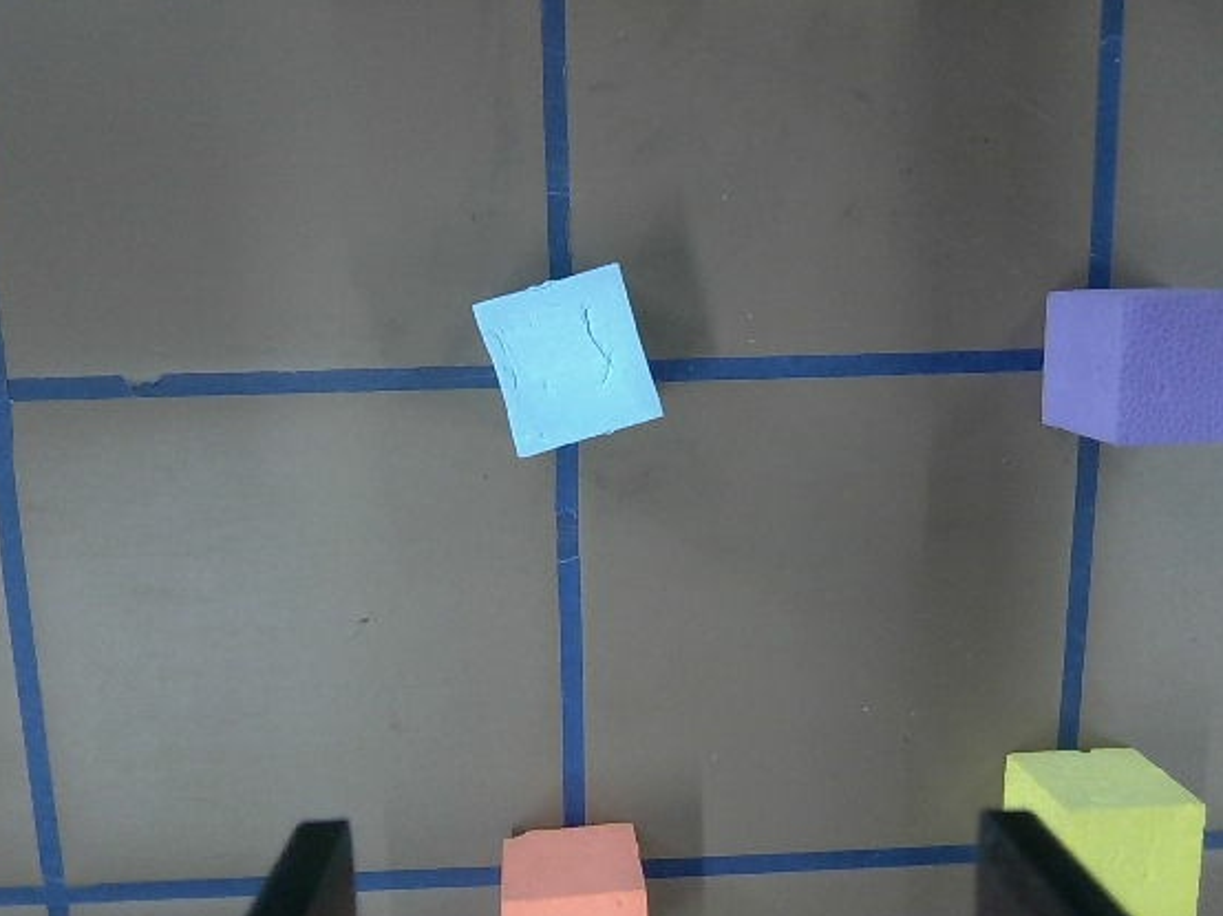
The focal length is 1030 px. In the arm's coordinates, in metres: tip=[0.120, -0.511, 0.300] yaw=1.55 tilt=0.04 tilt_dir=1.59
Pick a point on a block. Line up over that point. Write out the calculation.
Block: pixel (1149, 367)
Going straight down, the gripper lands at: (583, 524)
Error right in the picture ~ 0.216 m
Error up in the picture ~ 0.066 m
Picture right, in the arm's axes = (cos(yaw), sin(yaw)) = (cos(1.55), sin(1.55)) = (0.021, 1.000)
Picture up, in the arm's axes = (-sin(yaw), cos(yaw)) = (-1.000, 0.021)
Move = error right * picture right + error up * picture up = 0.216 * (0.021, 1.000) + 0.066 * (-1.000, 0.021) = (-0.061, 0.217) m
New position = tip + move = (0.120, -0.511) + (-0.061, 0.217) = (0.059, -0.294) m
Distance to move = sqrt((-0.061)**2 + 0.217**2) = 0.225 m
Lined up already (within 0.02 m)? 0.225 >= 0.02, so no
